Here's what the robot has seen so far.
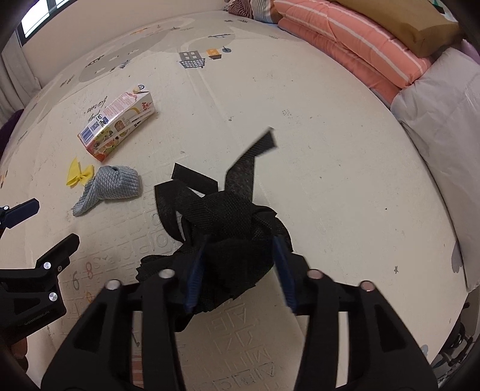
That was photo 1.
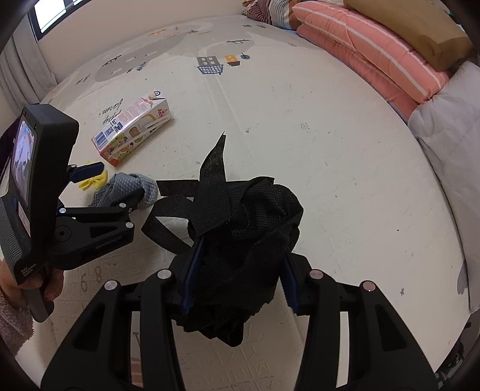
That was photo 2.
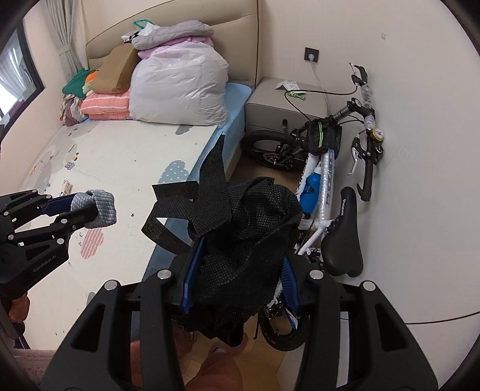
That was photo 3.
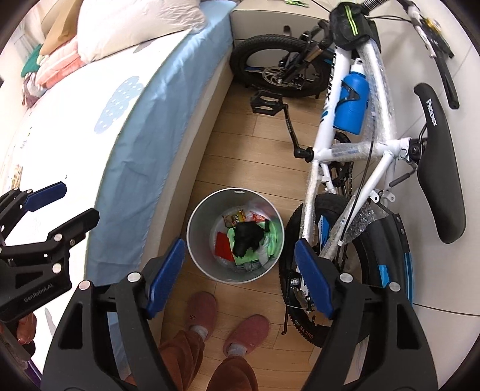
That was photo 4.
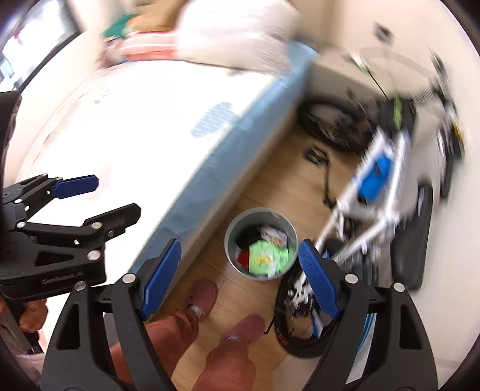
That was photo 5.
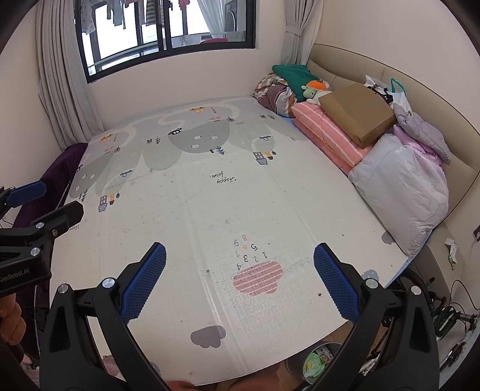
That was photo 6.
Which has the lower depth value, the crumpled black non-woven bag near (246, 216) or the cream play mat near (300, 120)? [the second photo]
The crumpled black non-woven bag
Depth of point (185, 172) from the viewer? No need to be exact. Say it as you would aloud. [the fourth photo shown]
Twenty inches
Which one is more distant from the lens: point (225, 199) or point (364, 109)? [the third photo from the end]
Point (225, 199)
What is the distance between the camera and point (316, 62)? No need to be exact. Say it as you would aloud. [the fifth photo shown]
Twenty-five inches
